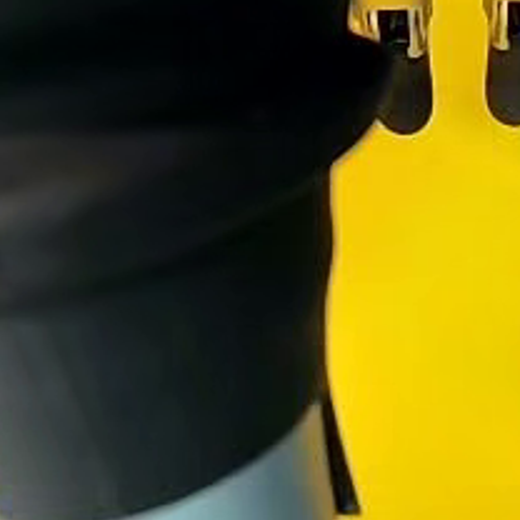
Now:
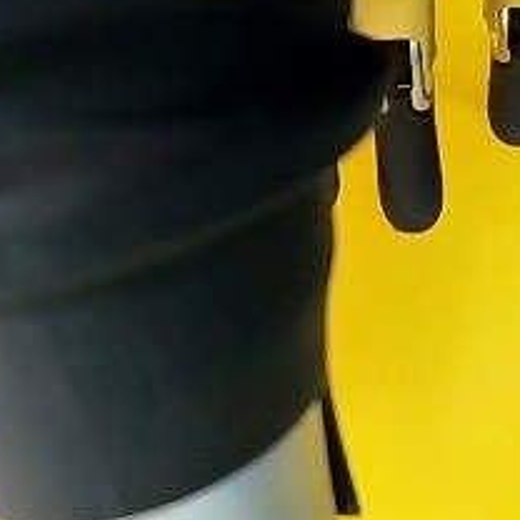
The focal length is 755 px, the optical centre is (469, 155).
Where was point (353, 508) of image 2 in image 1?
on the gripper
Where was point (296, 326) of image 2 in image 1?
on the gripper
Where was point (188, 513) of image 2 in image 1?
on the gripper
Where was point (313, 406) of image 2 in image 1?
on the gripper
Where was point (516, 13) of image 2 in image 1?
on the gripper
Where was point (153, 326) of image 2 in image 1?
on the gripper
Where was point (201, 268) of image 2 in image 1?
on the gripper
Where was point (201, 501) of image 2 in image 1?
on the gripper
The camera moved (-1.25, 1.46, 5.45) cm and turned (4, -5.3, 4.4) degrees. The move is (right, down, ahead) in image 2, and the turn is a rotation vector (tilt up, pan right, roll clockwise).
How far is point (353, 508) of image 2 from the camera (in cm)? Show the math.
Match in image 1: it moves with the camera, so can't triangulate
Estimated depth ≈ 8.9 cm
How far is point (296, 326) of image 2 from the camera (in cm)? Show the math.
Match in image 1: it moves with the camera, so can't triangulate
Estimated depth ≈ 6.4 cm
